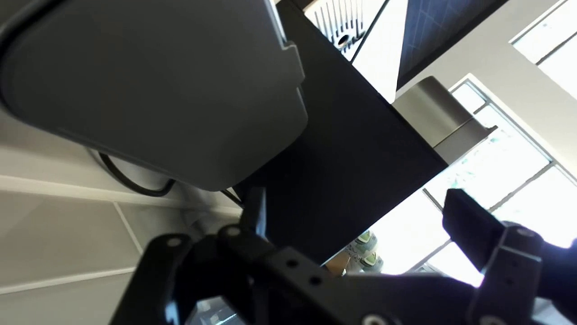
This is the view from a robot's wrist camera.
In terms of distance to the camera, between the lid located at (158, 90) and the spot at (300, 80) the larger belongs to the spot at (300, 80).
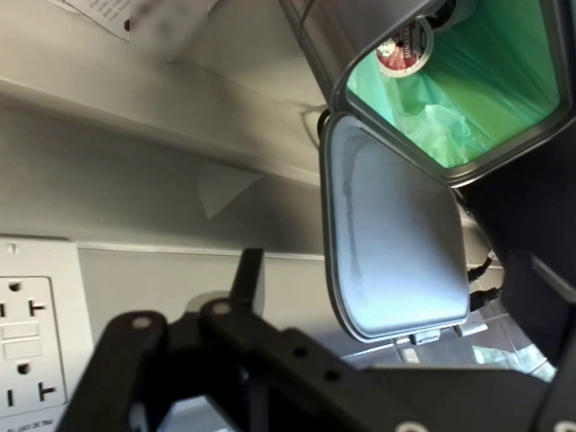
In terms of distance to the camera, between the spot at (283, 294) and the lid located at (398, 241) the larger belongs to the spot at (283, 294).
